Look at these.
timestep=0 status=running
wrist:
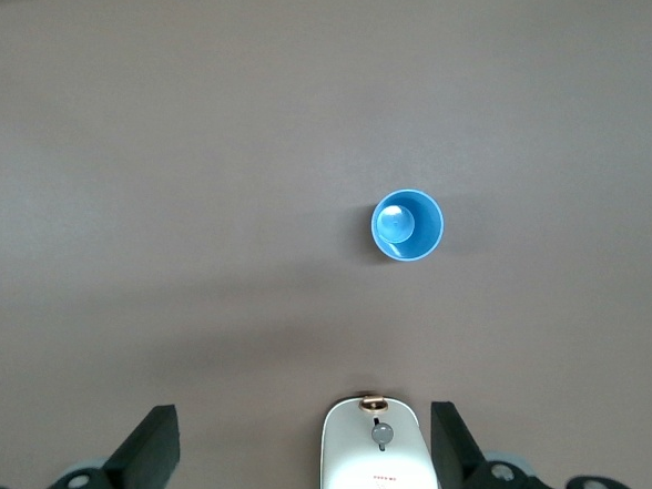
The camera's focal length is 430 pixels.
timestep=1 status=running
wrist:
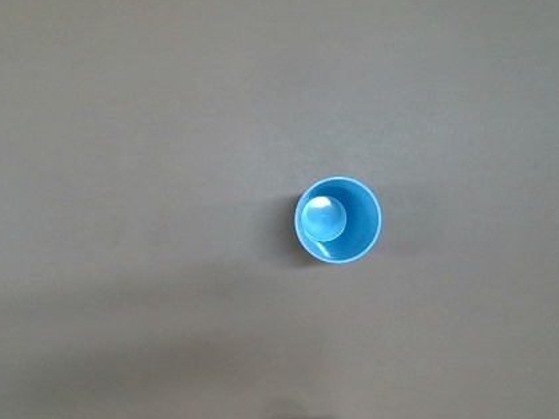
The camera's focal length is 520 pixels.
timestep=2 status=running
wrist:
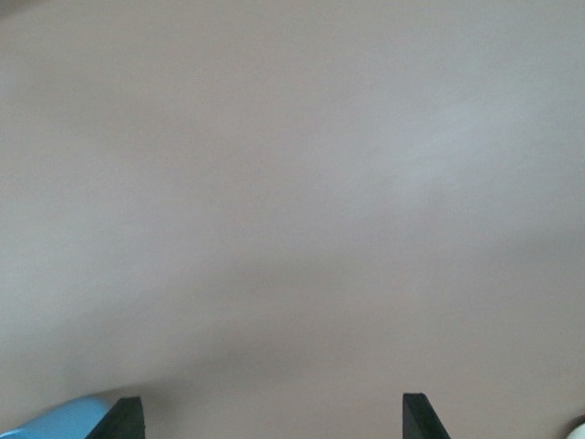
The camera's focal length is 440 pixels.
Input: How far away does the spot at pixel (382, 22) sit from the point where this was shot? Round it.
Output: Approximately 0.46 m.
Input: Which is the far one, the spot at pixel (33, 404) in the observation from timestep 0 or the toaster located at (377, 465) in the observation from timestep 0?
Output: The spot at pixel (33, 404) in the observation from timestep 0 lies farther out.
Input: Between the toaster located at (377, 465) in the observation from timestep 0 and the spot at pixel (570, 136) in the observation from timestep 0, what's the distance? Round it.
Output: Somewhere around 0.49 m.
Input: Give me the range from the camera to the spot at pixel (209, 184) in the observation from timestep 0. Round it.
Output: Depth: 0.60 m.
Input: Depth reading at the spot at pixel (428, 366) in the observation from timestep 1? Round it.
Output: Maybe 0.61 m.
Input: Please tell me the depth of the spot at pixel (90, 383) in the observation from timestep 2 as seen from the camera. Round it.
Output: About 0.50 m.
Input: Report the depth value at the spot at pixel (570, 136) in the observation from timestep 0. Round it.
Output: I'd estimate 0.58 m.
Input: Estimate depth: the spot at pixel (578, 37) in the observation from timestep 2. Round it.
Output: Roughly 0.44 m.
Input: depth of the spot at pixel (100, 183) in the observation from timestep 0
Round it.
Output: 0.61 m or so.
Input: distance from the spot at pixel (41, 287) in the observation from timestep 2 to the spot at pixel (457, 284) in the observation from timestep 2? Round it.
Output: Just about 0.46 m.
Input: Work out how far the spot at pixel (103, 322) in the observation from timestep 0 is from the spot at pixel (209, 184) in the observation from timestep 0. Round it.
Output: Around 0.25 m.
